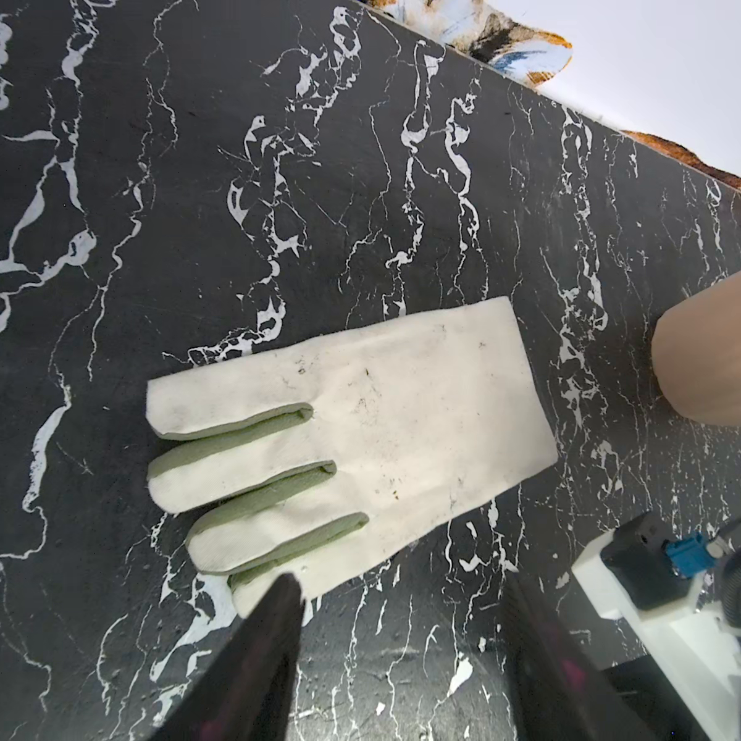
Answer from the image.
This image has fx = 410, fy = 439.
How far does the camera sit from the white glove in centimeters? Reply in plain English.
The camera depth at the white glove is 26.1 cm.

how big is the white glove lengthwise
Answer in centimeters. Reply in plain English.
The estimated length of the white glove is 25.5 cm.

